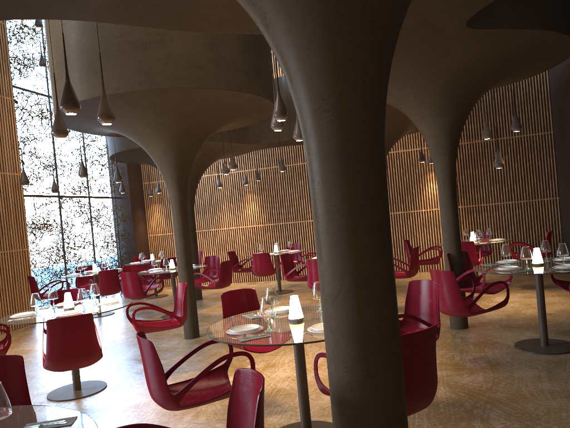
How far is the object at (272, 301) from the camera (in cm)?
489.8
